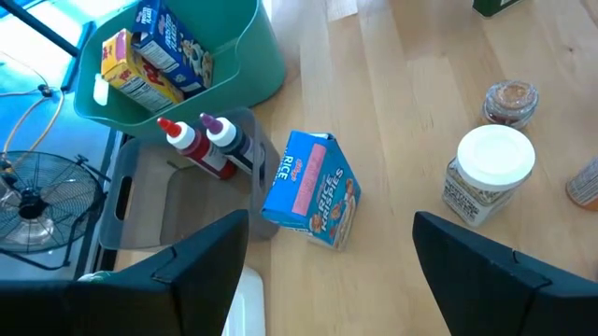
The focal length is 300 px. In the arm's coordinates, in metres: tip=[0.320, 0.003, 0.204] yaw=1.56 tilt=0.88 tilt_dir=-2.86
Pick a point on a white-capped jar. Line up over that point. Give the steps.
White-capped jar: pixel (489, 169)
Where the gripper would land: (388, 289)
Error right in the picture ≈ 0.082 m
Error up in the picture ≈ 0.059 m
Picture right, in the arm's axes = (cos(yaw), sin(yaw)) = (cos(1.56), sin(1.56)) = (0.011, 1.000)
Picture up, in the arm's axes = (-sin(yaw), cos(yaw)) = (-1.000, 0.011)
Move = error right × picture right + error up × picture up = 0.082 × (0.011, 1.000) + 0.059 × (-1.000, 0.011) = (-0.058, 0.083) m
New position = tip + move = (0.320, 0.003) + (-0.058, 0.083) = (0.262, 0.086) m
Length of the move = √((-0.058)² + 0.083²) = 0.101 m
Lined up to begin with (within 0.02 m)? 0.101 ≥ 0.02, so no
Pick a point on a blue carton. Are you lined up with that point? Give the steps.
Blue carton: pixel (310, 204)
Where the gripper would land: (388, 289)
Error right in the picture ≈ -0.038 m
Error up in the picture ≈ 0.048 m
Picture right, in the arm's axes = (cos(yaw), sin(yaw)) = (cos(1.56), sin(1.56)) = (0.011, 1.000)
Picture up, in the arm's axes = (-sin(yaw), cos(yaw)) = (-1.000, 0.011)
Move = error right × picture right + error up × picture up = -0.038 × (0.011, 1.000) + 0.048 × (-1.000, 0.011) = (-0.048, -0.037) m
New position = tip + move = (0.320, 0.003) + (-0.048, -0.037) = (0.272, -0.034) m
Length of the move = √((-0.048)² + (-0.037)²) = 0.061 m
Lined up (within 0.02 m)? 0.061 ≥ 0.02, so no
